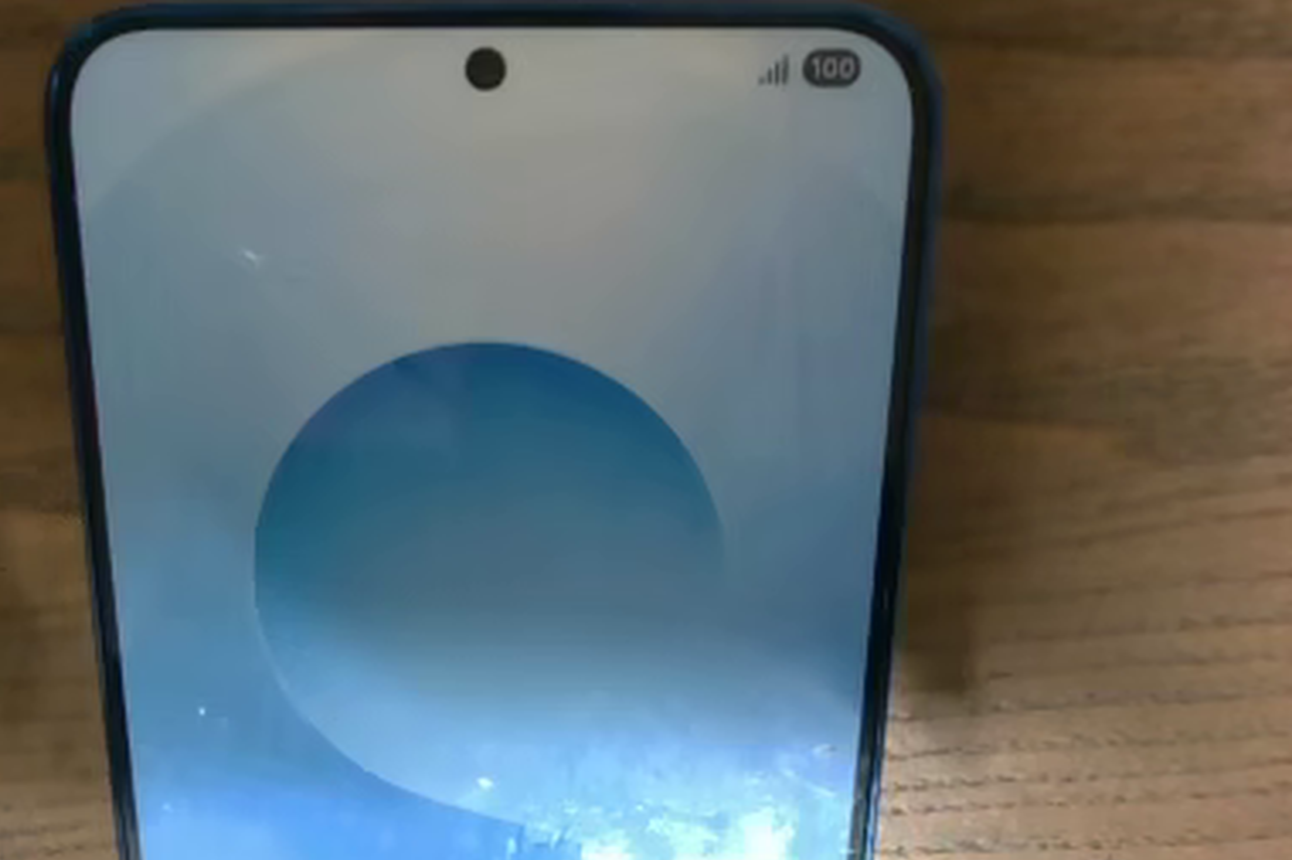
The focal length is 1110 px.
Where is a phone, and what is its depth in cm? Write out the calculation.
Location: (494, 249)
Edges: (93, 577), (895, 577)
Apparent size = 895 − 93 = 802 px
True size ≈ 7.4 cm
Depth = focal length × true size / apparent size = 1110 × 7.4 / 802 = 10.2 cm
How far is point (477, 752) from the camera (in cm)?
10.6
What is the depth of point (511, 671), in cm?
10.4
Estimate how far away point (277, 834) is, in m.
0.11
